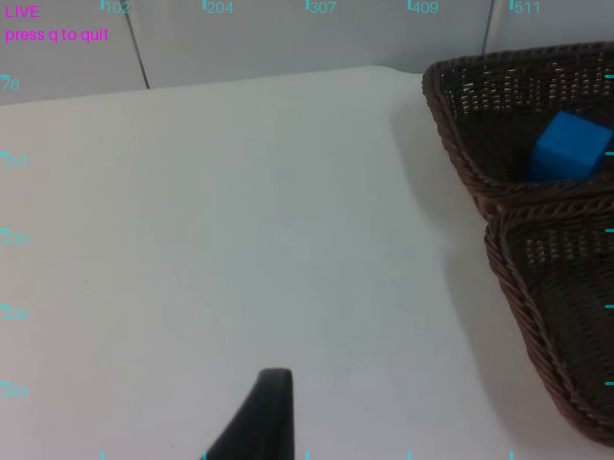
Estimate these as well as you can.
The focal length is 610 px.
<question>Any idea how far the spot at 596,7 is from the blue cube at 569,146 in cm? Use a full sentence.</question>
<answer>The direct distance between the spot at 596,7 and the blue cube at 569,146 works out to 29.9 cm.</answer>
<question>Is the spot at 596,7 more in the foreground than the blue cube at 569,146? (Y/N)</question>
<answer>N</answer>
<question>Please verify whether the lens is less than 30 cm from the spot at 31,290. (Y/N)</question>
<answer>N</answer>
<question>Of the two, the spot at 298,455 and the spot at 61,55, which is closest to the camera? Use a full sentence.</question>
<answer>Of the spot at 298,455 and the spot at 61,55, the shallower in depth is the spot at 298,455.</answer>
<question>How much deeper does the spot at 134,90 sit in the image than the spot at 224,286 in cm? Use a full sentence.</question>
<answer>The distance from the camera to the spot at 134,90 exceeds that to the spot at 224,286 by 19.1 cm.</answer>
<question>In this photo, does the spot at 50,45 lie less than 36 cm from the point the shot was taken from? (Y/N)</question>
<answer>N</answer>
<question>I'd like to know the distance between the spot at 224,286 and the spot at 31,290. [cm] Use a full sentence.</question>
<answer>The spot at 224,286 and the spot at 31,290 are 16.3 cm apart.</answer>
